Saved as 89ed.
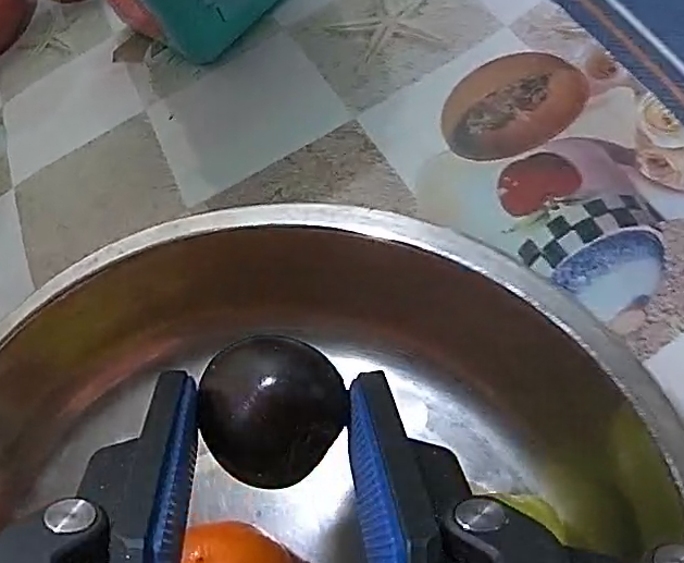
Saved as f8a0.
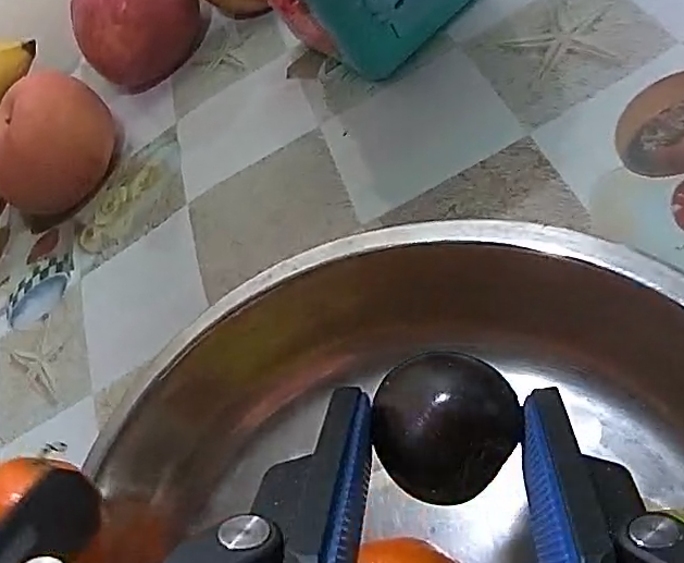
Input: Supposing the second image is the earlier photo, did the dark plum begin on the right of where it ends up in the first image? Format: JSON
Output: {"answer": "yes"}
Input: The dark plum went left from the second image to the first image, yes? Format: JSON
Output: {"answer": "yes"}
